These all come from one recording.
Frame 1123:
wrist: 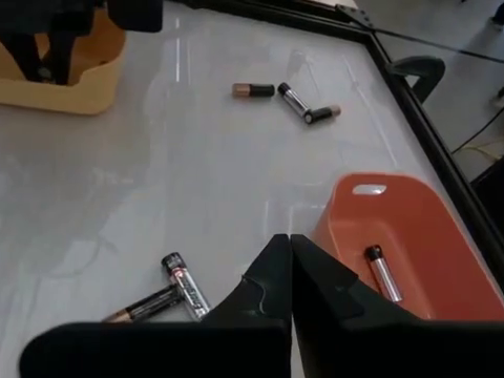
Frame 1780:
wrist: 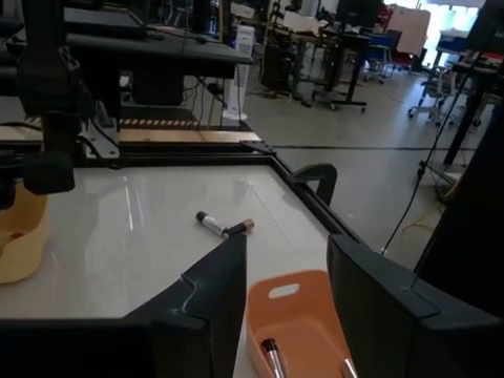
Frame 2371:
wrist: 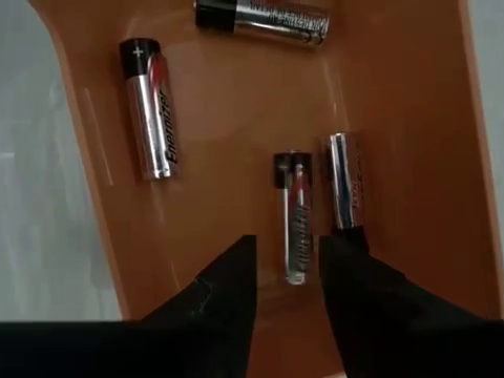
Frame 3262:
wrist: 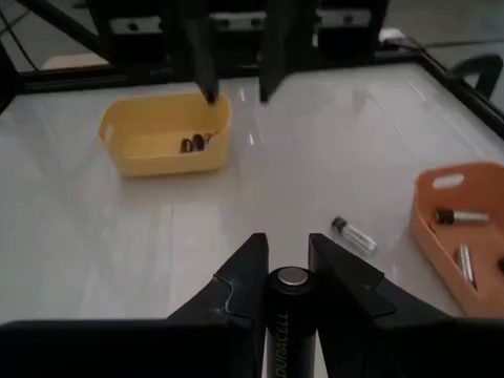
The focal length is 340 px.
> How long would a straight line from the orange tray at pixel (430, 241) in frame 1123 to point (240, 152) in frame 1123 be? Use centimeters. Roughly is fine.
18 cm
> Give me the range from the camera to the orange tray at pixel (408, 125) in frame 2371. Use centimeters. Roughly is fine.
11 cm
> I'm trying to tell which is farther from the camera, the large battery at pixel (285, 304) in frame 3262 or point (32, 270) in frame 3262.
point (32, 270) in frame 3262
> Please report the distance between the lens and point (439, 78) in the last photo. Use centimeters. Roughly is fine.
57 cm
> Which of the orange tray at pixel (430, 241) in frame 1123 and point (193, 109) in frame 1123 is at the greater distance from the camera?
point (193, 109) in frame 1123
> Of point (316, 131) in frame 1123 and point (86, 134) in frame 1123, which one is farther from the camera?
point (316, 131) in frame 1123
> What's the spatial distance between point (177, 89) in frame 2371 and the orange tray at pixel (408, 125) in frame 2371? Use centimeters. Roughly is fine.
8 cm
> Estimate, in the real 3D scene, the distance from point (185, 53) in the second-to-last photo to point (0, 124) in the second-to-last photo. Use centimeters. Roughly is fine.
7 cm
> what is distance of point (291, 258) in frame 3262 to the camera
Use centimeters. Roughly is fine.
33 cm
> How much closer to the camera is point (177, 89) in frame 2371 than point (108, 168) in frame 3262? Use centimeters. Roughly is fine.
31 cm
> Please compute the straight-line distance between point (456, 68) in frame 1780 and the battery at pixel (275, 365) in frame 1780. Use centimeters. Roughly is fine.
333 cm
